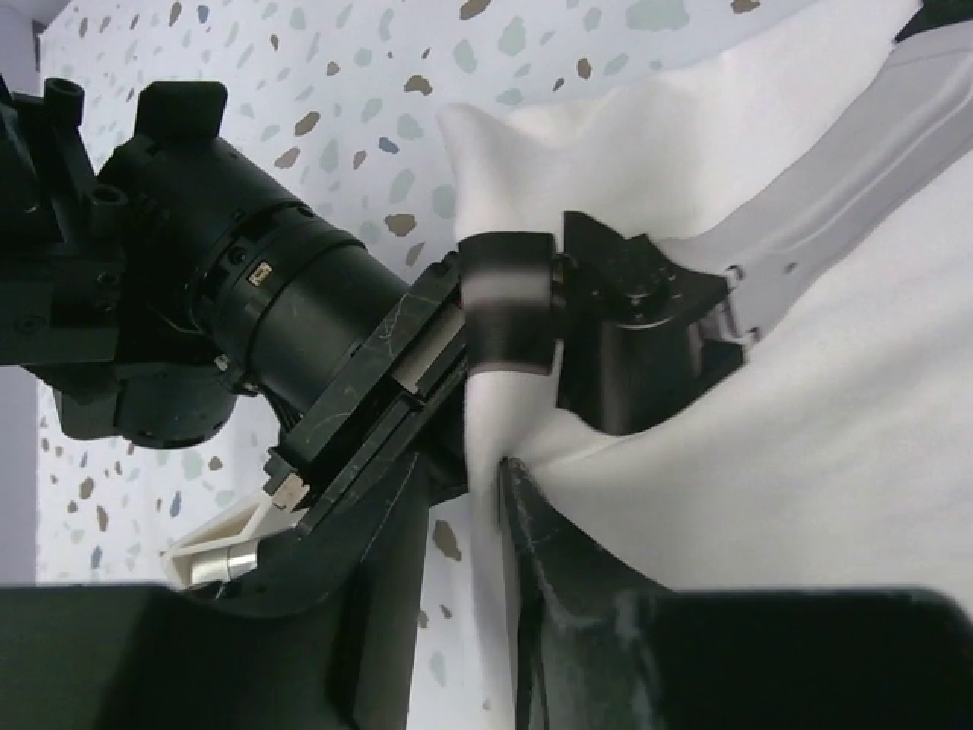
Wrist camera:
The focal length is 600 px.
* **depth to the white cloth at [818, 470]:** 17.3 cm.
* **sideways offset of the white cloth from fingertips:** Right: 10.3 cm.
